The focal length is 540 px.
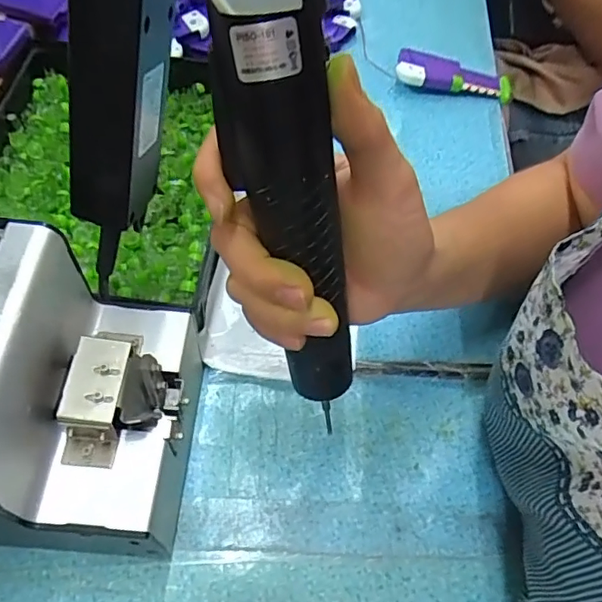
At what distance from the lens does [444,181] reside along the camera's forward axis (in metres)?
0.499

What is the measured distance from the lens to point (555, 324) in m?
0.223

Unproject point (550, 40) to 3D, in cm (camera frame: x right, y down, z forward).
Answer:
(35.2, -36.5, 79.6)

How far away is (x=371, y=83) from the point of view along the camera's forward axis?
0.548m

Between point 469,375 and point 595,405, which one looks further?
point 469,375

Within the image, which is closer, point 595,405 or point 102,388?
point 595,405

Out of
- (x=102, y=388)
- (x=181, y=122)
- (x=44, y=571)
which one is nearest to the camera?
(x=102, y=388)

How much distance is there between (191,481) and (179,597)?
0.216 feet

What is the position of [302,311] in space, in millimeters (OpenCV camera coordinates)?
(1, 5, 229)

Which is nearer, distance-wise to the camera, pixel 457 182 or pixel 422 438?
pixel 422 438

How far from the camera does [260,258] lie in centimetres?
22.3

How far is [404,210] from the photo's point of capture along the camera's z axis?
0.742 ft

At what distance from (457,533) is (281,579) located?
11.3 cm

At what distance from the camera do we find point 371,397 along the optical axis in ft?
1.232

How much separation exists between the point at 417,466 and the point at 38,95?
16.11 inches

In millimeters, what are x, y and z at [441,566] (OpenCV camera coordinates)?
(85, 162, 319)

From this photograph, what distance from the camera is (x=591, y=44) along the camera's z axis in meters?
0.740

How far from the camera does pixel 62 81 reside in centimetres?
45.5

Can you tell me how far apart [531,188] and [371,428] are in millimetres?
190

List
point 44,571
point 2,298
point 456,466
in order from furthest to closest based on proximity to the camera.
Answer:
1. point 456,466
2. point 44,571
3. point 2,298

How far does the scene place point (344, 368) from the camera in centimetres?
27.3

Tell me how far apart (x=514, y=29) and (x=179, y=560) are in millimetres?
833

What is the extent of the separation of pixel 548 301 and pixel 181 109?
35.9cm
